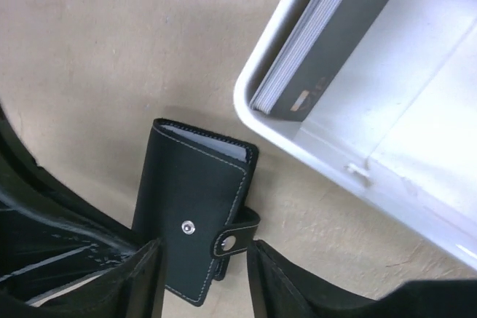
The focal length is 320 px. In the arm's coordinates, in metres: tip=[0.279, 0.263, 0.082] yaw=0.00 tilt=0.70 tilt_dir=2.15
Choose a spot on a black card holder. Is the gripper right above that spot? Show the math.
Black card holder: pixel (191, 210)
Going straight down, the gripper lands at: (230, 234)
Error right in the image ≈ -0.029 m
Error up in the image ≈ 0.008 m
Image right, in the arm's axes = (cos(yaw), sin(yaw)) = (cos(0.00), sin(0.00)) = (1.000, 0.000)
Image up, in the arm's axes = (-sin(yaw), cos(yaw)) = (0.000, 1.000)
Move = error right × image right + error up × image up = -0.029 × (1.000, 0.000) + 0.008 × (0.000, 1.000) = (-0.029, 0.008) m
New position = tip + move = (0.279, 0.263) + (-0.029, 0.008) = (0.250, 0.271) m
Distance to move = √((-0.029)² + 0.008²) = 0.030 m
Lined up (within 0.02 m)? 0.030 ≥ 0.02, so no
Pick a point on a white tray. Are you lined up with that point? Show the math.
White tray: pixel (404, 134)
Going straight down, the gripper lands at: (230, 234)
Error right in the image ≈ 0.084 m
Error up in the image ≈ 0.055 m
Image right, in the arm's axes = (cos(yaw), sin(yaw)) = (cos(0.00), sin(0.00)) = (1.000, 0.000)
Image up, in the arm's axes = (-sin(yaw), cos(yaw)) = (0.000, 1.000)
Move = error right × image right + error up × image up = 0.084 × (1.000, 0.000) + 0.055 × (0.000, 1.000) = (0.084, 0.055) m
New position = tip + move = (0.279, 0.263) + (0.084, 0.055) = (0.363, 0.318) m
Distance to move = √(0.084² + 0.055²) = 0.100 m
Lined up (within 0.02 m)? 0.100 ≥ 0.02, so no
